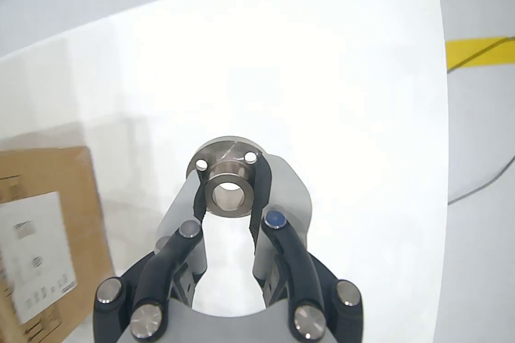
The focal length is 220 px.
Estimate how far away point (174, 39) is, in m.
0.270
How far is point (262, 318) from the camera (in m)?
0.060
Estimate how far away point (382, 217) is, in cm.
26.4
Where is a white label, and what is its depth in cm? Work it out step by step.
Location: (29, 227)
Edges: (3, 265), (69, 250)
Size in the image = √((69 - 3)² + (265 - 250)²) = 68 px
Real size ≈ 7.3 cm
Depth = focal length × real size / size in the image = 220 × 7.3 / 68 = 23.6 cm
